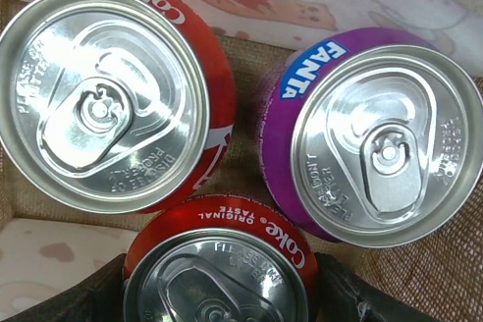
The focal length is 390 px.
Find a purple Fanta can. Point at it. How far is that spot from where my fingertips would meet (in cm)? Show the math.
Where the fingertips would meet: pixel (224, 260), depth: about 14.9 cm
Purple Fanta can: pixel (370, 118), depth: about 10.3 cm
Forward = object depth - fingertip depth = 10.3 - 14.9 = -4.6 cm
Right of the fingertips: about 4.1 cm
Down from the fingertips: about -4.3 cm
Distance = sqrt(forward^2 + right^2 + down^2) = sqrt((-4.6)^2 + 4.1^2 + (-4.3)^2) = 7.5 cm
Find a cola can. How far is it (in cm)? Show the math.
Pixel: (219, 306)
Opposite edges: (125, 296), (315, 296)
Size in the image = 315 - 125 = 190 px
Real size: about 5.5 cm
Depth = focal length * real size / size in the image = 390 * 5.5 / 190 = 11.3 cm
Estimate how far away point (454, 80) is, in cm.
10.0
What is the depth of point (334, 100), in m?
0.101
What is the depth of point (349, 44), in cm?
9.8
